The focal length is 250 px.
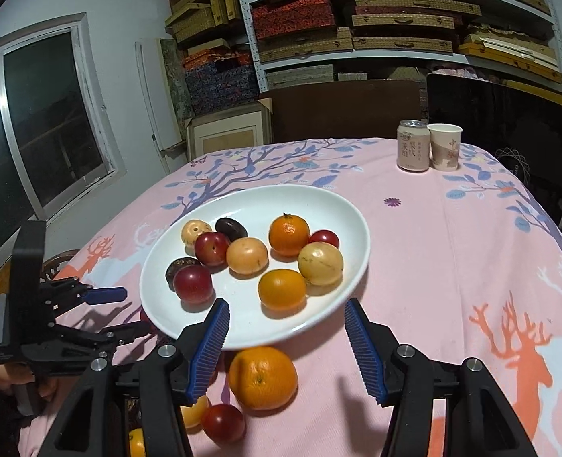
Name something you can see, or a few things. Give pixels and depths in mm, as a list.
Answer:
- matte drink can (412, 145): 379 mm
- dimpled round orange tangerine (263, 376): 134 mm
- small shiny red fruit (223, 423): 118 mm
- paper cup (443, 146): 364 mm

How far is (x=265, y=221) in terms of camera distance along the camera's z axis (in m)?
0.34

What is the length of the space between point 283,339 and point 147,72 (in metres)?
1.75

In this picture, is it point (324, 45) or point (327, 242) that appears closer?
point (327, 242)

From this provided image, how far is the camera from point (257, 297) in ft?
0.75

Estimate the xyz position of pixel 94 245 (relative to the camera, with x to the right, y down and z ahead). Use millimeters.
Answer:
(-371, 29, 389)

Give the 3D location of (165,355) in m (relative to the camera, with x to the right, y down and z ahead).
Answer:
(-0.039, 0.042, 0.069)

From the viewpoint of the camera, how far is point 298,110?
4.167ft

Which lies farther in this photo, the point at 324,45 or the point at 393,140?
the point at 324,45

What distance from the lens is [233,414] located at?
0.12m

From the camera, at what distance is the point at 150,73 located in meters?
1.22

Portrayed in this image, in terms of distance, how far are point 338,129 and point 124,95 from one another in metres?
1.30

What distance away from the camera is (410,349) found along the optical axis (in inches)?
2.80

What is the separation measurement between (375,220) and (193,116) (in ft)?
5.76

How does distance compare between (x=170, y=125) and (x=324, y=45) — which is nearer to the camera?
(x=324, y=45)

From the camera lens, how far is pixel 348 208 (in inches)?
10.96

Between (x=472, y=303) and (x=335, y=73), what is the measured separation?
1.36m

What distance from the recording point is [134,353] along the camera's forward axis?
7.75 inches
